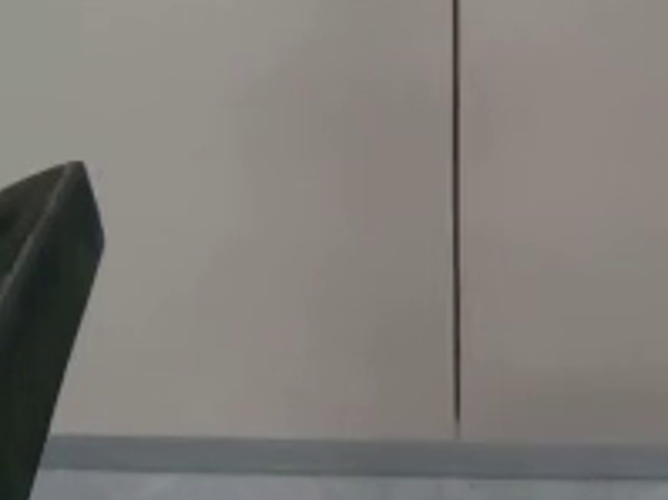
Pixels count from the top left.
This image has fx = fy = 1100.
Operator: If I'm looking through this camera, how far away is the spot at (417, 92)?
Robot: 57.5 centimeters
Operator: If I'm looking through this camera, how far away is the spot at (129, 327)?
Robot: 71.2 centimeters
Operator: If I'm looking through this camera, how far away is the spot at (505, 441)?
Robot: 75.9 centimeters
